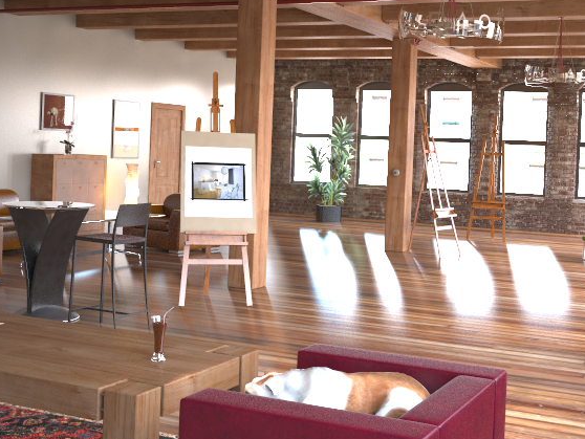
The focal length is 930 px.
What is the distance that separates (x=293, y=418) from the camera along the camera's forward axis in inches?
118

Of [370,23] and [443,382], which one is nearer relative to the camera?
[443,382]

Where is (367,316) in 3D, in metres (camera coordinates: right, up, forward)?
(0.66, -0.85, 8.14)

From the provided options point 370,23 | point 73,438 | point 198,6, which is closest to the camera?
point 73,438

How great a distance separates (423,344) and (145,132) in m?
9.64

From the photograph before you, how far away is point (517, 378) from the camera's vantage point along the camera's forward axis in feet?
20.0

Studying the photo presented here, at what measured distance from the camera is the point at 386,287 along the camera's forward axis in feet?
32.5

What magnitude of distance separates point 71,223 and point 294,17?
5795mm

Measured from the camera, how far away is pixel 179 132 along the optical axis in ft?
54.8

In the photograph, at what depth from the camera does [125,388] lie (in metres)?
3.48

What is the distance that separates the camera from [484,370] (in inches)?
147

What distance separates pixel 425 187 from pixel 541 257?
17.2 feet

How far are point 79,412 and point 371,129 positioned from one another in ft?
51.6

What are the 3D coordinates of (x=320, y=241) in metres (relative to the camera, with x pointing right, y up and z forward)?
(0.43, -0.34, 14.45)

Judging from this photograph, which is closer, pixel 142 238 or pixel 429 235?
pixel 142 238

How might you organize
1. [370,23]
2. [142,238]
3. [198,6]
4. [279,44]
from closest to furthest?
[142,238]
[198,6]
[370,23]
[279,44]

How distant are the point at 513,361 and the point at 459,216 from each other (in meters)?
11.5

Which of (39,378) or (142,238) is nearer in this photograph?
(39,378)

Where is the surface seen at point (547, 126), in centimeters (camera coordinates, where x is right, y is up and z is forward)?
(480, 175, 1720)

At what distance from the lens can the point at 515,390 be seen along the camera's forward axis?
19.0 feet

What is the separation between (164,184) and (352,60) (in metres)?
4.94

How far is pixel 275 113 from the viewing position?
64.4ft

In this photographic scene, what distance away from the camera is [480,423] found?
11.2 feet
